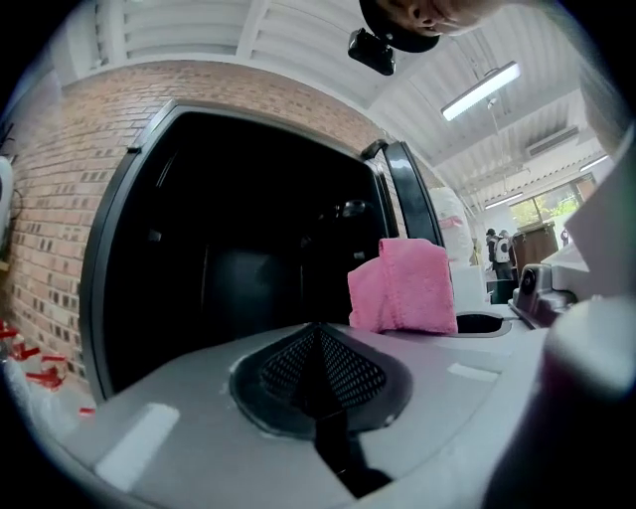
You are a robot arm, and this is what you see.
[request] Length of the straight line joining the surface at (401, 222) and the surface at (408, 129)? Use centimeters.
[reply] ~251.0 cm
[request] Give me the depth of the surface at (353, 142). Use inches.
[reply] ~36.4 in
